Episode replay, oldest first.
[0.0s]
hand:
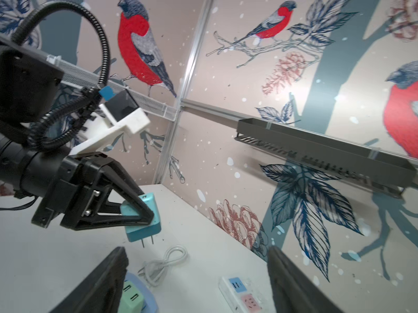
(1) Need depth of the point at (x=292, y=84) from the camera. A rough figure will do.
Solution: That's 65 centimetres.
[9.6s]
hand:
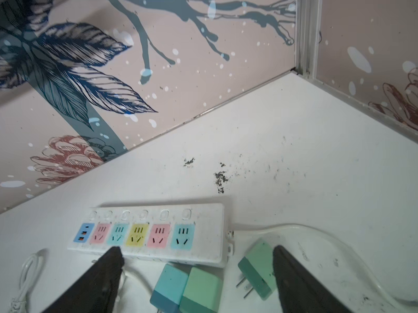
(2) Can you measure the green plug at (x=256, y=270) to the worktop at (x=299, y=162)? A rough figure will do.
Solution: They're about 18 centimetres apart.
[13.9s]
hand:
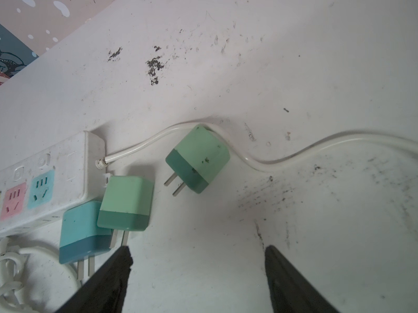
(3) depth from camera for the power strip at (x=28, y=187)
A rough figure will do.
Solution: 19 centimetres, roughly.
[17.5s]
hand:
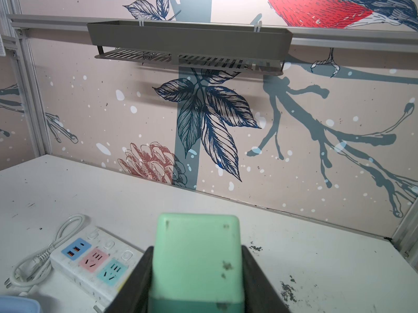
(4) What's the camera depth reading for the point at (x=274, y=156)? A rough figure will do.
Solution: Close to 52 centimetres.
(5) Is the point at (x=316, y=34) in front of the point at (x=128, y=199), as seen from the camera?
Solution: yes
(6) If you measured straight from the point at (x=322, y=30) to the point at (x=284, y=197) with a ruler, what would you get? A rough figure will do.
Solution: Approximately 40 centimetres.
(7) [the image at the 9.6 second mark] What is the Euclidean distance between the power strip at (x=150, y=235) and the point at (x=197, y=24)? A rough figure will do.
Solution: Around 43 centimetres, point to point.
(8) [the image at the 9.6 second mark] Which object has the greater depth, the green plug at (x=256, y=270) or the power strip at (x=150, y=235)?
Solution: the power strip
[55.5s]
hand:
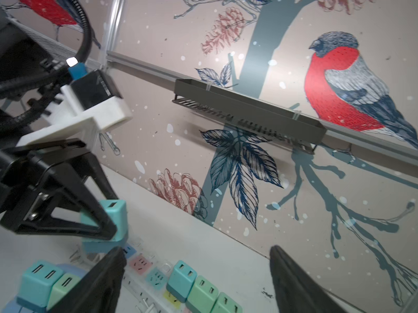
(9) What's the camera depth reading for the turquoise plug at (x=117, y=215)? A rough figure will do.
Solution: It's 17 centimetres away.
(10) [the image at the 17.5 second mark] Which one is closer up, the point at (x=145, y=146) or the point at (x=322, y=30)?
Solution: Going with the point at (x=322, y=30).
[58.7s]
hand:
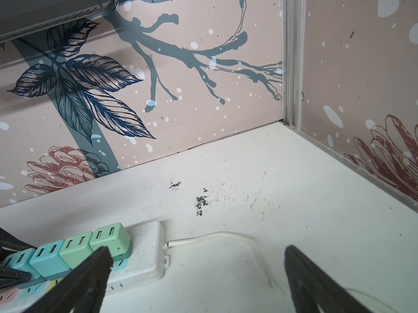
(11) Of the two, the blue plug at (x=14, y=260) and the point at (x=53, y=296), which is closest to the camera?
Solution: That would be the point at (x=53, y=296).
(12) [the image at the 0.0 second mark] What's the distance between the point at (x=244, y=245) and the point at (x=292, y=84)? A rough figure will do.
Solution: I get 59 centimetres.
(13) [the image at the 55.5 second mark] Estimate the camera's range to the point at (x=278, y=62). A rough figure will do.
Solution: Somewhere near 57 centimetres.
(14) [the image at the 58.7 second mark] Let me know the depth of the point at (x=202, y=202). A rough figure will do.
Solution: Its depth is about 35 centimetres.
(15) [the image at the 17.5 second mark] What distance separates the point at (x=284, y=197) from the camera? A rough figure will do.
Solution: About 55 centimetres.
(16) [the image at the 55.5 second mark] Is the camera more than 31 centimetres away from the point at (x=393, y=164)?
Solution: yes
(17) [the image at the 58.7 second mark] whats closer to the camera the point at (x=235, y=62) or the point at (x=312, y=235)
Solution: the point at (x=312, y=235)
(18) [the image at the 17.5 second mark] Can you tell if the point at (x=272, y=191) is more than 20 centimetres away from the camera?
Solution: yes
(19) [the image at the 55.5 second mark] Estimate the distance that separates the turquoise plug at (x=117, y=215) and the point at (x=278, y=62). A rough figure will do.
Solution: approx 61 centimetres
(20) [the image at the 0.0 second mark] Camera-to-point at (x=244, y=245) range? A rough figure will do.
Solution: I'd say 69 centimetres.
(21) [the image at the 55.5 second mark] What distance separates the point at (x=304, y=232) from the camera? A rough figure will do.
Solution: The camera is 59 centimetres from the point at (x=304, y=232).
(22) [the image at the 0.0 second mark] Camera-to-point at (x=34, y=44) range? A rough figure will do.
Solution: About 44 centimetres.
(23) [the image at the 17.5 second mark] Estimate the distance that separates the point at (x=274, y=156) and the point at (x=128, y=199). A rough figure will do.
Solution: They're about 43 centimetres apart.
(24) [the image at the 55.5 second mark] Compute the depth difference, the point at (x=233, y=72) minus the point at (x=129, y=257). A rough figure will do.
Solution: By about 27 centimetres.
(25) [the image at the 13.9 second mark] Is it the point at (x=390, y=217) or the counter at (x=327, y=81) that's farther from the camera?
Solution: The counter at (x=327, y=81) is further away.
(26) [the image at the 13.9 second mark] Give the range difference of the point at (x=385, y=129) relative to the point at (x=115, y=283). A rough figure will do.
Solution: Just about 7 centimetres.
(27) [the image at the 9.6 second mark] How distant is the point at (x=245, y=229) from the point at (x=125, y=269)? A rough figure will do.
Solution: 21 centimetres or so.
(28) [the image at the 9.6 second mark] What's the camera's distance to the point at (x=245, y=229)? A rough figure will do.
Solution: 27 centimetres.
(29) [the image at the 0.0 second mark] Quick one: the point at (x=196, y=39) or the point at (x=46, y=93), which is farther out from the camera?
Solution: The point at (x=196, y=39) is farther.
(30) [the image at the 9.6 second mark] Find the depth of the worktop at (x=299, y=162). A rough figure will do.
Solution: Depth: 31 centimetres.
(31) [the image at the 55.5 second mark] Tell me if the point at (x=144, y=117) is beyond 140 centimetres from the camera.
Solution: no
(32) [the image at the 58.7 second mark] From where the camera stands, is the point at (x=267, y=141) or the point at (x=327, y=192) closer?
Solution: The point at (x=327, y=192), I think.
